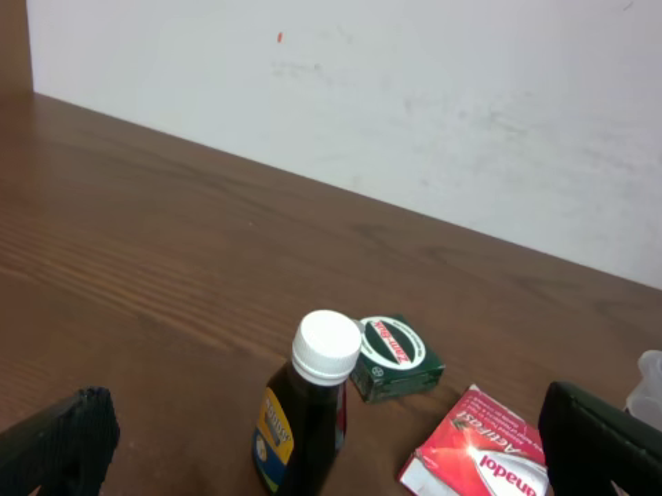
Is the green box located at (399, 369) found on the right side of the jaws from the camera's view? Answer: yes
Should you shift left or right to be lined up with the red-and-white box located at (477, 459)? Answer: Going by the photo, right.
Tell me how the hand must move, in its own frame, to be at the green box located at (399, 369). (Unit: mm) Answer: Move 58 mm right, 142 mm down and 174 mm forward.
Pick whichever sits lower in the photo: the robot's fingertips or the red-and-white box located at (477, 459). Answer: The red-and-white box located at (477, 459) is lower in the photo.
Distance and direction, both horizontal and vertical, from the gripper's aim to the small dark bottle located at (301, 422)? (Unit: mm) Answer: Shift it 7 mm left and 91 mm down.
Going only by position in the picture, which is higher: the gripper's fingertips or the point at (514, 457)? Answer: The gripper's fingertips are higher in the picture.
